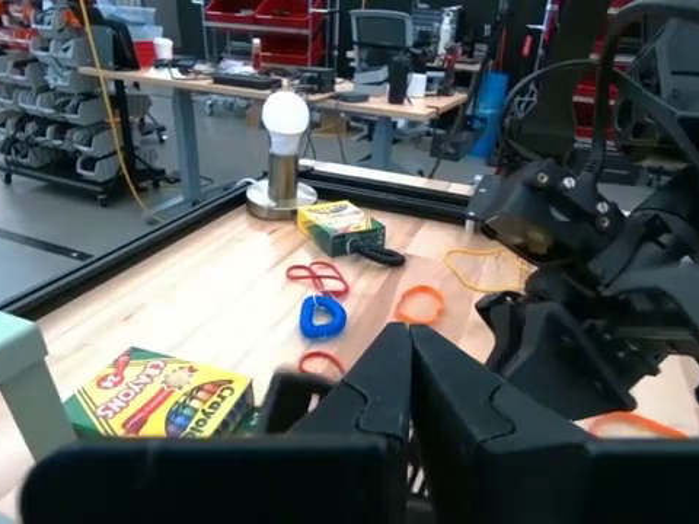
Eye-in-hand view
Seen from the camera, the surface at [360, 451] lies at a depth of 35 millimeters.
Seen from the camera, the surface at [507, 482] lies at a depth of 50 millimeters.
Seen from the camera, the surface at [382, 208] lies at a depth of 673 millimeters.
